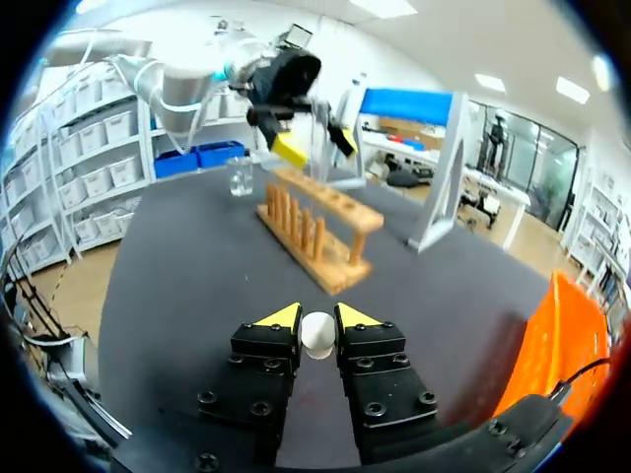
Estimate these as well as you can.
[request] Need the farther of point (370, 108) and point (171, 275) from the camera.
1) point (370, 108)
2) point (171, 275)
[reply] 1
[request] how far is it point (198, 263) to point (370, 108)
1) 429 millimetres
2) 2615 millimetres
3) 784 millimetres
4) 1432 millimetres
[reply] 1
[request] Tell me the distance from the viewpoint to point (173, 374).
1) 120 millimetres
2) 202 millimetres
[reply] 1
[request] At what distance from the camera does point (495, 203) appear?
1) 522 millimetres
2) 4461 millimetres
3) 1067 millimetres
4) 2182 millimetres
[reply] 4
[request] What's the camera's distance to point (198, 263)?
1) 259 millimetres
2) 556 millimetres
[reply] 1
